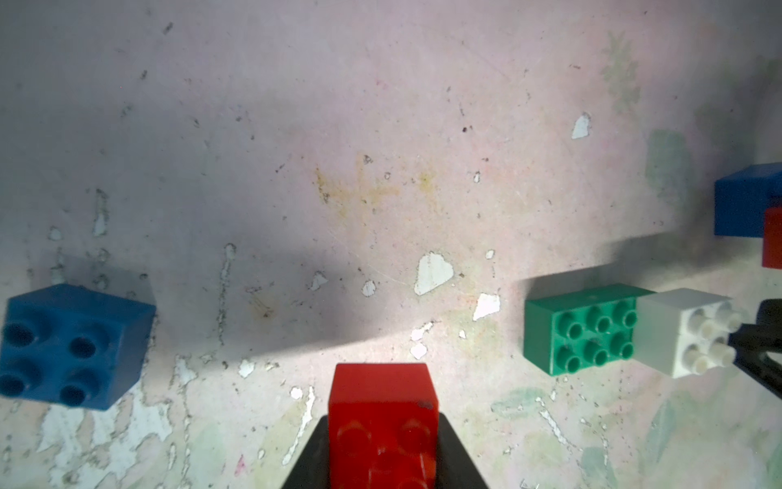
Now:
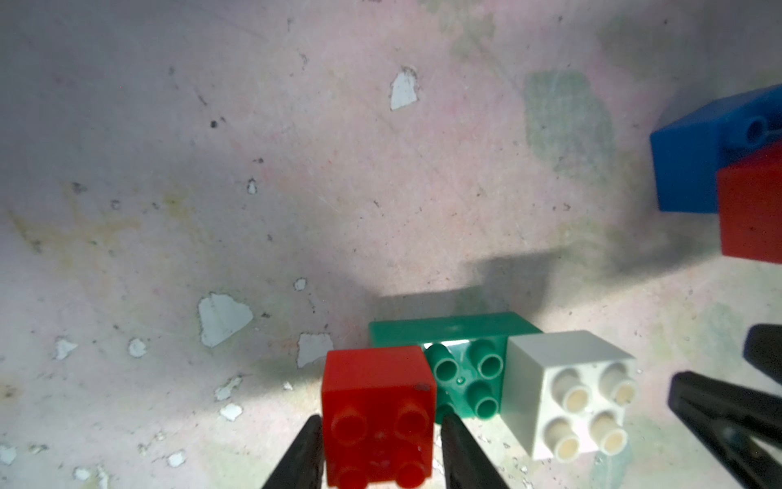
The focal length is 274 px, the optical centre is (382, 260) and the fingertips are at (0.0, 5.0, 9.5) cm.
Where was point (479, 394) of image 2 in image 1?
[620, 342]
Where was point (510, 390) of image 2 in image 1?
[642, 336]
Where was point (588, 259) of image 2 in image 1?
[668, 261]
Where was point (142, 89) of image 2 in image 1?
[427, 97]
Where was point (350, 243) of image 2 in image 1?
[528, 228]
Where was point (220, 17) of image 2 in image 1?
[486, 60]
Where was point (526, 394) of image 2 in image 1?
[660, 334]
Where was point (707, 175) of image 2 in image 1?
[755, 212]
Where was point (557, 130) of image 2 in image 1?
[663, 169]
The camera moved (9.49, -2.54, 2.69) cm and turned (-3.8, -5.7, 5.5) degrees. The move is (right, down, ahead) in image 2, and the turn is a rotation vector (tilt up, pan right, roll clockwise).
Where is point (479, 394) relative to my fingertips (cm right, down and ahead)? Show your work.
In image 1: (620, 342)
Lens distortion: small
Without the rotation = (620, 342) rotated by (3.8, 5.7, -5.5) degrees = (675, 303)
Parallax in x = 675 - 479 = 196 px
Pixels from centre = 675 - 382 = 293 px
Depth = (focal length × move right - pixels from centre × move ahead) / parallax = (274 × 9.49 - 293 × 2.69) / 196 = (2600.26 - 788.17) / 196 = 1812.09 / 196 = 9.2 cm
Right of the camera ≈ 3.3 cm
Down from the camera ≈ 4.2 cm
From the fingertips = (right, down, depth) - fingertips = (3.3, 4.2, 9.2) - (0.0, 5.0, 9.5) = (3.3, -0.8, -0.3) cm
Would the fingertips close on that exact spot? maybe
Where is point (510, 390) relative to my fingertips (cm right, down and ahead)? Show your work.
In image 1: (642, 336)
Lens distortion: small
Without the rotation = (642, 336) rotated by (3.8, 5.7, -5.5) degrees = (701, 295)
Parallax in x = 701 - 510 = 191 px
Pixels from centre = 701 - 382 = 319 px
Depth = (focal length × move right - pixels from centre × move ahead) / parallax = (274 × 9.49 - 319 × 2.69) / 191 = (2600.26 - 858.11) / 191 = 1742.15 / 191 = 9.1 cm
Right of the camera ≈ 4.3 cm
Down from the camera ≈ 4.0 cm
From the fingertips = (right, down, depth) - fingertips = (4.3, 4.0, 9.1) - (0.0, 5.0, 9.5) = (4.3, -1.0, -0.4) cm
Would the fingertips close on that exact spot? maybe
